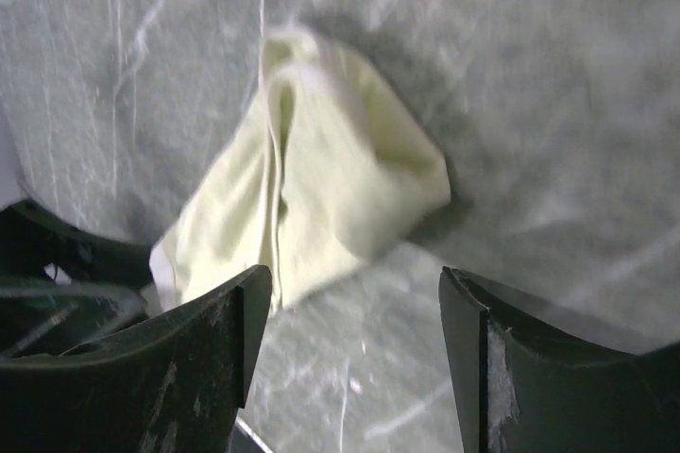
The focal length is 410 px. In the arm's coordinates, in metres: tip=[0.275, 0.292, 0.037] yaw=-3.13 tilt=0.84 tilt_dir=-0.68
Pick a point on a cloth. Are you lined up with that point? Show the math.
Cloth: pixel (326, 179)
Spot straight below the gripper: (396, 253)
Error right in the picture ≈ -0.019 m
Error up in the picture ≈ 0.032 m
Picture right, in the arm's axes = (cos(yaw), sin(yaw)) = (cos(-3.13), sin(-3.13)) = (-1.000, -0.012)
Picture up, in the arm's axes = (-sin(yaw), cos(yaw)) = (0.012, -1.000)
Move = error right × picture right + error up × picture up = -0.019 × (-1.000, -0.012) + 0.032 × (0.012, -1.000) = (0.019, -0.032) m
Target = tip + move = (0.275, 0.292) + (0.019, -0.032) = (0.294, 0.260) m
Length of the move = √(0.019² + (-0.032)²) = 0.037 m
Lined up (within 0.02 m)? 0.037 ≥ 0.02, so no
